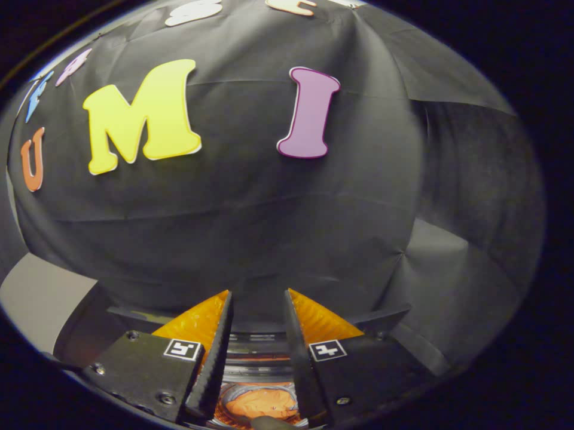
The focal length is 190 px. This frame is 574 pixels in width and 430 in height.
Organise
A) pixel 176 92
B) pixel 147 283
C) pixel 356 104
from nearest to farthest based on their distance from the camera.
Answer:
1. pixel 176 92
2. pixel 356 104
3. pixel 147 283

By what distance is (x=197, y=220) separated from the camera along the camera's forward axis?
45.8 centimetres

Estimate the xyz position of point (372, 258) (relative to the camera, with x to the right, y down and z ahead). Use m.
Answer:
(0.291, 0.164, 0.591)

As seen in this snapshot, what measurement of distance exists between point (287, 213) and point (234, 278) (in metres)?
0.287

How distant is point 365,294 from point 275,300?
0.341 m

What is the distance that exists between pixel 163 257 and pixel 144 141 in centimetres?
38.1

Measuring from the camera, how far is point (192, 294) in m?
0.549

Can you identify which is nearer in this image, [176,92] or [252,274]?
[176,92]

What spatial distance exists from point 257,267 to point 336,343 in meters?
0.515

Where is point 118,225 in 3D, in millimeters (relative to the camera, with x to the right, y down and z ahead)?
(-490, 34, 403)

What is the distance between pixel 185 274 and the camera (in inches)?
20.34

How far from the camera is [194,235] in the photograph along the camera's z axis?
47.3 centimetres

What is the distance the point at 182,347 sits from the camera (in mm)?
54

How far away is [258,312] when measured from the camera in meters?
0.618

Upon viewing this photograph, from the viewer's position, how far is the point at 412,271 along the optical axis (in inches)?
20.26

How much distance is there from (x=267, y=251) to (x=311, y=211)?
17.9cm

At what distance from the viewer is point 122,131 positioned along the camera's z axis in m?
0.285

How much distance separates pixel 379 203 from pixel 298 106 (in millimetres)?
375

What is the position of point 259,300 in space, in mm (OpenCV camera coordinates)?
(-87, 342, 604)

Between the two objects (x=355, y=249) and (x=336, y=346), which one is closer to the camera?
(x=336, y=346)

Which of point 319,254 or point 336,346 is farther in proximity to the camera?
point 319,254

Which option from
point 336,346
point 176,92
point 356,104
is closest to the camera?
point 336,346

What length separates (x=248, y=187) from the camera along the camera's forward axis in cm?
45.1
